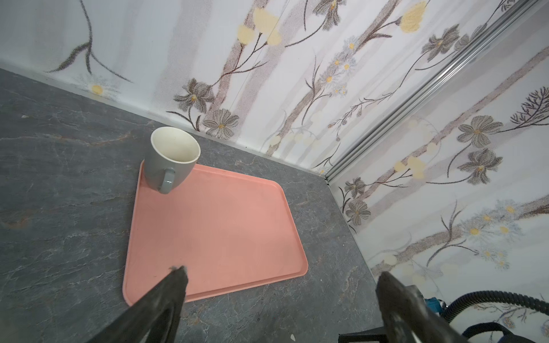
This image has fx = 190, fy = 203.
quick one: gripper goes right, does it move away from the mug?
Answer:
yes
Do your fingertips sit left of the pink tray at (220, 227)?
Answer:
no
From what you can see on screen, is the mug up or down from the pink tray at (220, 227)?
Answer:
up
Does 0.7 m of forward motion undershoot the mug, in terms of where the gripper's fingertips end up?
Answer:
no
